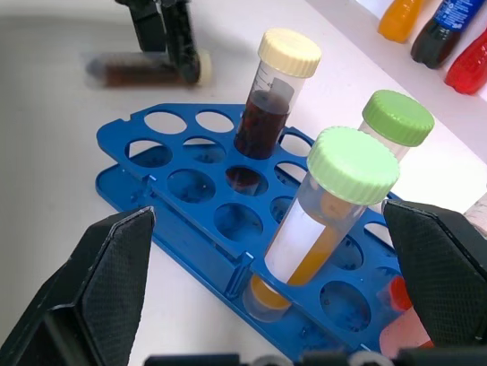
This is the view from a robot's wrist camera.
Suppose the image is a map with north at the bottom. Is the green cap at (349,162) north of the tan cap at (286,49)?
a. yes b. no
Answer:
a
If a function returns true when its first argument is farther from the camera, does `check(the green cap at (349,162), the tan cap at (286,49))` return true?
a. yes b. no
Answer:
b
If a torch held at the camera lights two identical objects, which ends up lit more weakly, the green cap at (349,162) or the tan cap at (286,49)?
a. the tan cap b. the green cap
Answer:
a
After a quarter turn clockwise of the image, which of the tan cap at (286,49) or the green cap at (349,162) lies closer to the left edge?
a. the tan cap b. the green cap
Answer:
b
